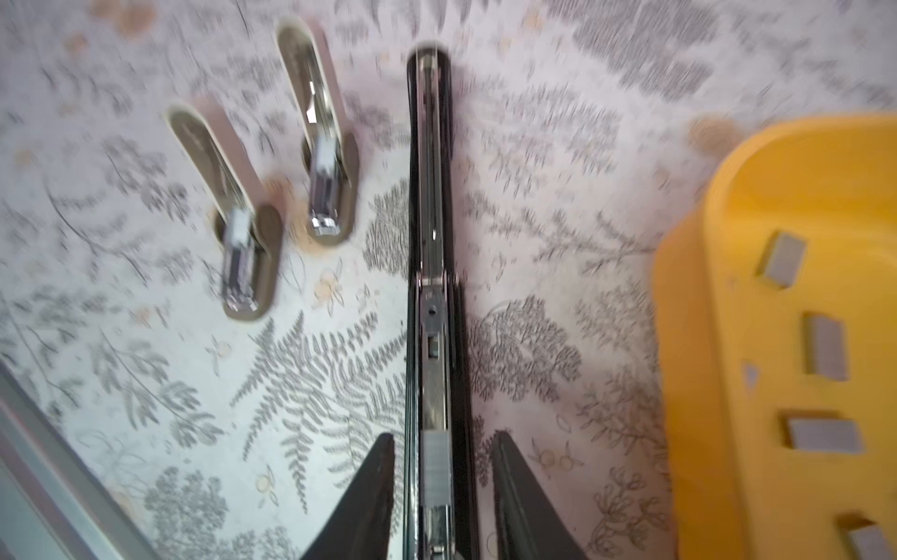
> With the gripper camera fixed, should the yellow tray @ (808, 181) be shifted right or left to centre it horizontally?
Left
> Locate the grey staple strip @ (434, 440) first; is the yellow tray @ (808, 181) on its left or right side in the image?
Right
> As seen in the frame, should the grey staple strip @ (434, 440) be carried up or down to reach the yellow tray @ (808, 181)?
Up
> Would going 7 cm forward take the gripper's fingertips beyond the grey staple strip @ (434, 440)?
Yes
